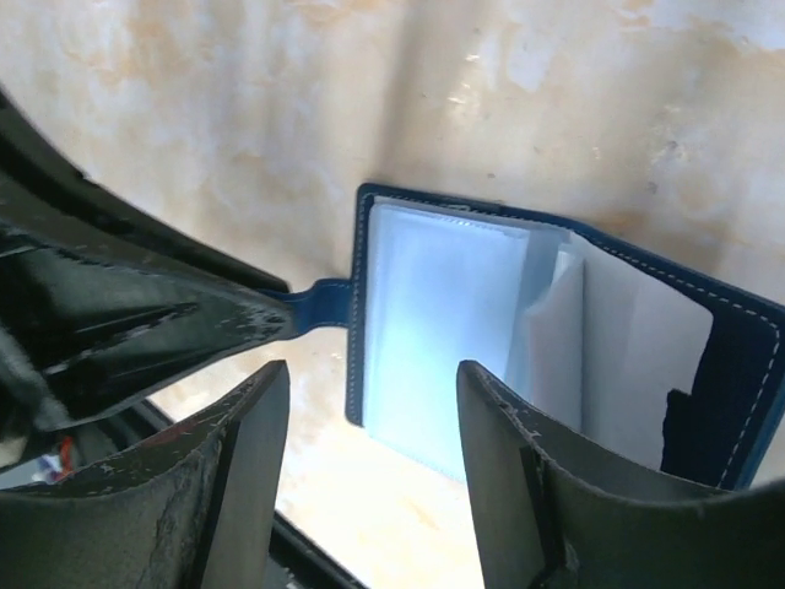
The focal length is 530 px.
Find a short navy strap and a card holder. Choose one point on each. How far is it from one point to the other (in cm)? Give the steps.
Short navy strap: pixel (319, 306), depth ~ 20.8 cm
Card holder: pixel (655, 356), depth ~ 14.3 cm
Difference across the image ~ 10.0 cm
Depth difference = 20.8 - 14.3 = 6.5 cm
Total distance = sqrt(difference across the image**2 + depth difference**2) = sqrt(10.0**2 + 6.5**2) = 11.9 cm
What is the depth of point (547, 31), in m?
0.150
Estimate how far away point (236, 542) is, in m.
0.095
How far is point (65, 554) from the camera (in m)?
0.049
